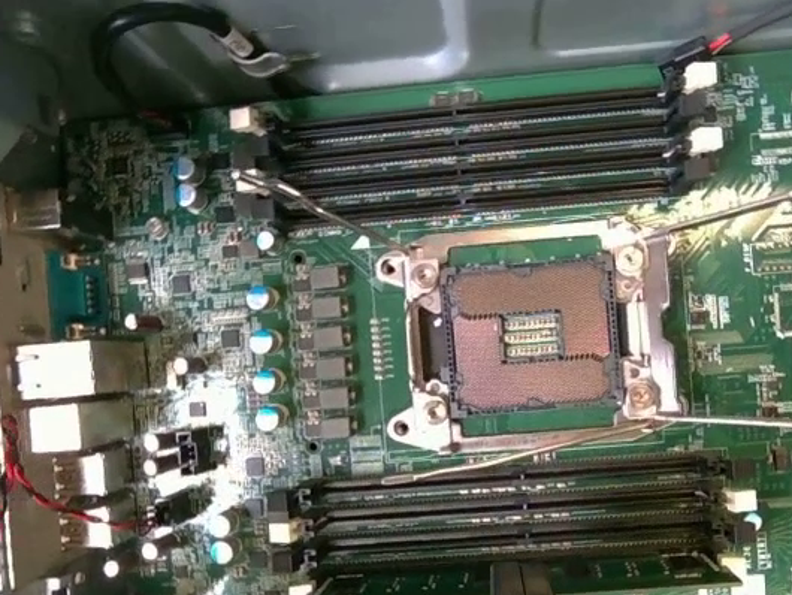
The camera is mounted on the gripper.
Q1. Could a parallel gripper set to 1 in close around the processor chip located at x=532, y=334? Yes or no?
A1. No.

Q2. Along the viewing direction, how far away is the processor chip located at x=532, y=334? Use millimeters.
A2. 203

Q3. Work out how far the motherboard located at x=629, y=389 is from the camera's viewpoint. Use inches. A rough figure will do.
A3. 8

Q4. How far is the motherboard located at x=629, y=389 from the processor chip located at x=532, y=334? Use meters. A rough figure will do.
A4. 0.04

